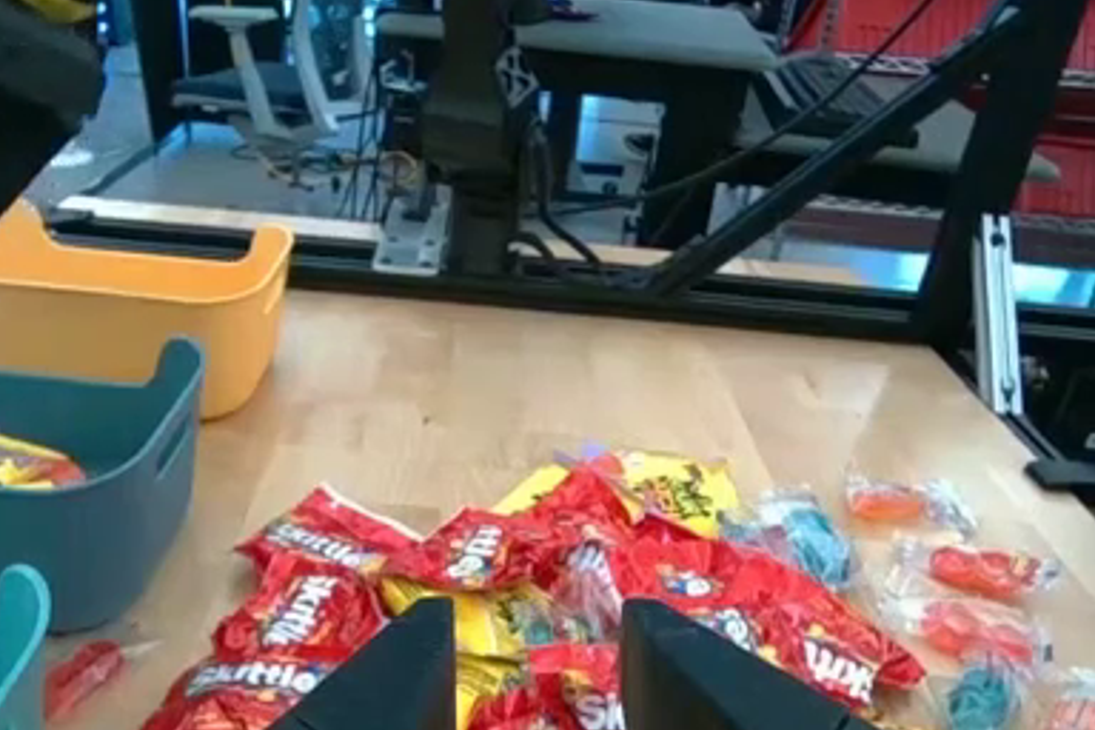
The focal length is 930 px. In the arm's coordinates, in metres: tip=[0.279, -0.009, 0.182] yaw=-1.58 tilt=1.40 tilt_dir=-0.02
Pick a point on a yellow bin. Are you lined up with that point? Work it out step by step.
Yellow bin: pixel (47, 309)
Going straight down, the gripper lands: below the picture
Gap right in the picture ≈ -0.224 m
Gap up in the picture ≈ 0.370 m
Picture right, in the arm's axes = (cos(yaw), sin(yaw)) = (cos(-1.58), sin(-1.58)) = (-0.009, -1.000)
Picture up, in the arm's axes = (-sin(yaw), cos(yaw)) = (1.000, -0.009)
Move = gap right · picture right + gap up · picture up = -0.224 · (-0.009, -1.000) + 0.370 · (1.000, -0.009) = (0.372, 0.221) m
Goal = tip + move = (0.279, -0.009) + (0.372, 0.221) = (0.651, 0.212) m
Distance to move = √(0.372² + 0.221²) = 0.433 m
Lined up (within 0.02 m)? 0.433 ≥ 0.02, so no
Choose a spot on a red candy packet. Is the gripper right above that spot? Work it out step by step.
Red candy packet: pixel (312, 614)
Going straight down, the gripper lands: below the picture
Gap right in the picture ≈ -0.063 m
Gap up in the picture ≈ 0.206 m
Picture right, in the arm's axes = (cos(yaw), sin(yaw)) = (cos(-1.58), sin(-1.58)) = (-0.009, -1.000)
Picture up, in the arm's axes = (-sin(yaw), cos(yaw)) = (1.000, -0.009)
Move = gap right · picture right + gap up · picture up = -0.063 · (-0.009, -1.000) + 0.206 · (1.000, -0.009) = (0.207, 0.061) m
Goal = tip + move = (0.279, -0.009) + (0.207, 0.061) = (0.486, 0.052) m
Distance to move = √(0.207² + 0.061²) = 0.216 m
Lined up (within 0.02 m)? 0.216 ≥ 0.02, so no
